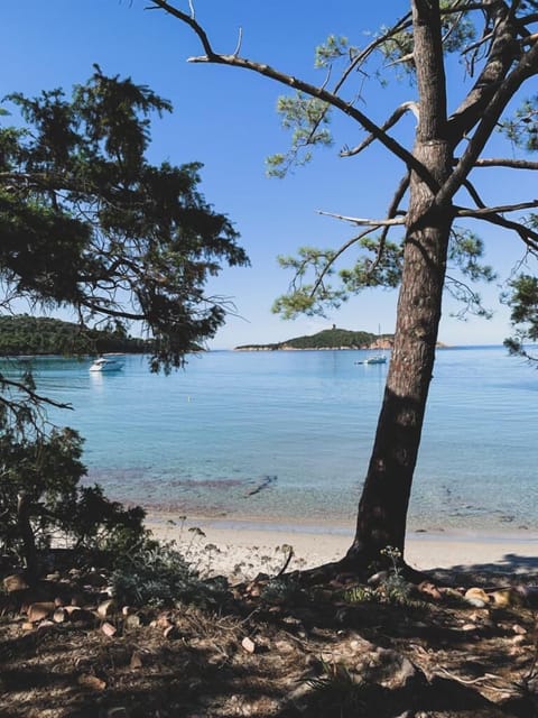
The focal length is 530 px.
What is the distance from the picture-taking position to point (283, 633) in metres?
2.80

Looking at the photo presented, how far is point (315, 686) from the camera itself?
2225mm

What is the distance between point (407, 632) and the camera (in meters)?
2.92

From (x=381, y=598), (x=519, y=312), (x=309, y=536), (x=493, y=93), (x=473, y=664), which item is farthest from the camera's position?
(x=309, y=536)

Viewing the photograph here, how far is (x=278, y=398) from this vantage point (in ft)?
138

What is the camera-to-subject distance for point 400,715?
80.7 inches

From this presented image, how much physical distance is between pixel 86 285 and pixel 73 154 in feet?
3.02

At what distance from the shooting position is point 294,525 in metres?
10.6

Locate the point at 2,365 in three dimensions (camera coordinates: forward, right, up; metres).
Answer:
(4.10, -2.05, -0.05)

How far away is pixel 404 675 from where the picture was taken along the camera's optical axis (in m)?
2.27

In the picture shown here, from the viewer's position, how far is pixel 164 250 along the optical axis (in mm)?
3529

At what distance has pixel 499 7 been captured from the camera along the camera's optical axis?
491cm

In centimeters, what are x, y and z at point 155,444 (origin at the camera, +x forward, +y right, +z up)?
(2180, -466, -351)

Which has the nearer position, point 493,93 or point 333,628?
point 333,628

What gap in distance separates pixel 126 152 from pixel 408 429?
2.90 metres

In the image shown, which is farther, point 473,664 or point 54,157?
point 54,157

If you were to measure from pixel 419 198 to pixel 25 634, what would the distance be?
3.97 meters

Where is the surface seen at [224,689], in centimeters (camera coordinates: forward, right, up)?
(228, -19, -141)

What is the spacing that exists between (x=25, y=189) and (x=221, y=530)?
8.03 meters

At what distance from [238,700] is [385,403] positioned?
2.58m

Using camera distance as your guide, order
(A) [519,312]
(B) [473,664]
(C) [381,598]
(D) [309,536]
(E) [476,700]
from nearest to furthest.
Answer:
(E) [476,700] → (B) [473,664] → (C) [381,598] → (A) [519,312] → (D) [309,536]

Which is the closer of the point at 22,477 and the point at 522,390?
the point at 22,477

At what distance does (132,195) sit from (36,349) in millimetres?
1263
